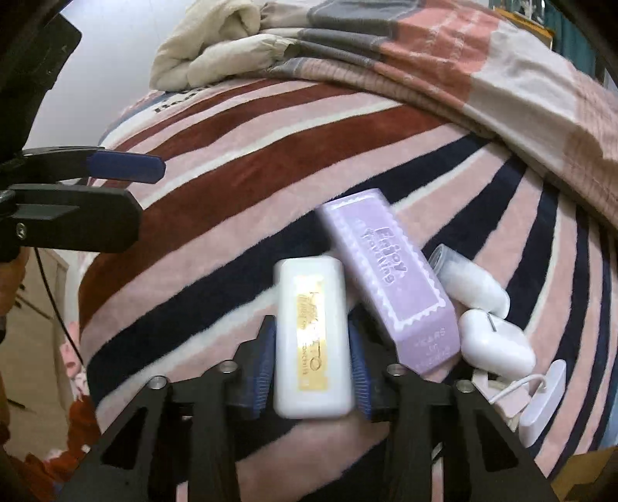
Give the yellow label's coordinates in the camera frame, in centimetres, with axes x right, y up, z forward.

0.1, -3.1, 10.5

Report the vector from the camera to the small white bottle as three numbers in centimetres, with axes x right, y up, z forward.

9.4, -1.2, 11.4

